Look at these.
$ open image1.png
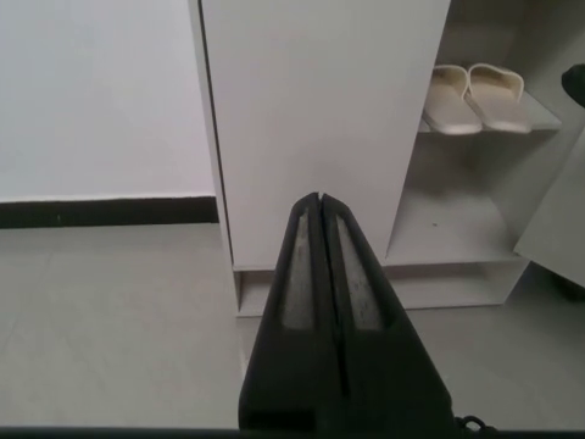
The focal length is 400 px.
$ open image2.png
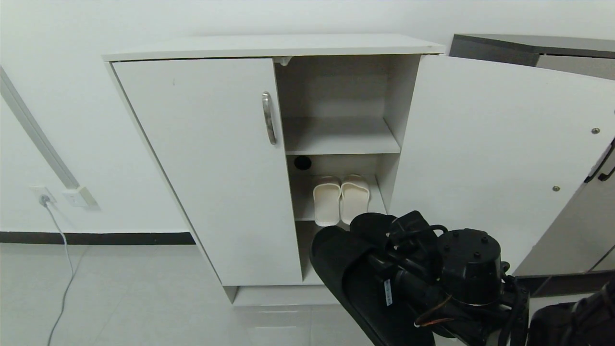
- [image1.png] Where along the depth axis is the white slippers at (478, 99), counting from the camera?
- That's 646 mm.
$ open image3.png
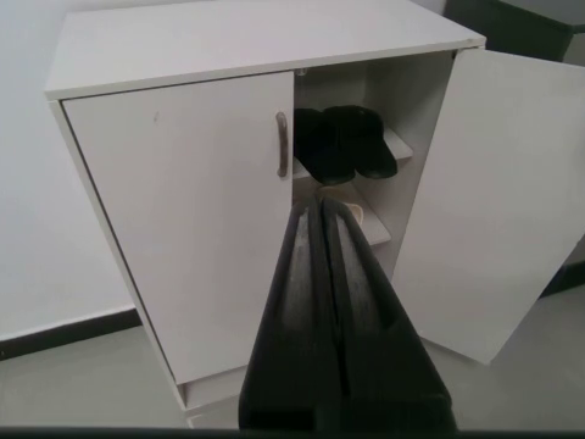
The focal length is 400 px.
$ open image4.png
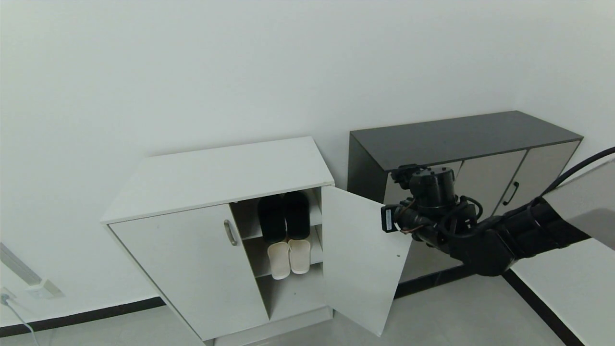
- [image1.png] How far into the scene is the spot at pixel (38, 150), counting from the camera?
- Close to 841 mm.
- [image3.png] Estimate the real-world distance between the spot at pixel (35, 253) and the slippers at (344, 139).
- They're about 720 mm apart.
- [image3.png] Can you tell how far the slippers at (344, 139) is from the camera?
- Approximately 740 mm.
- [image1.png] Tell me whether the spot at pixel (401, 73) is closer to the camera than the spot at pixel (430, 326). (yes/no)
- Yes
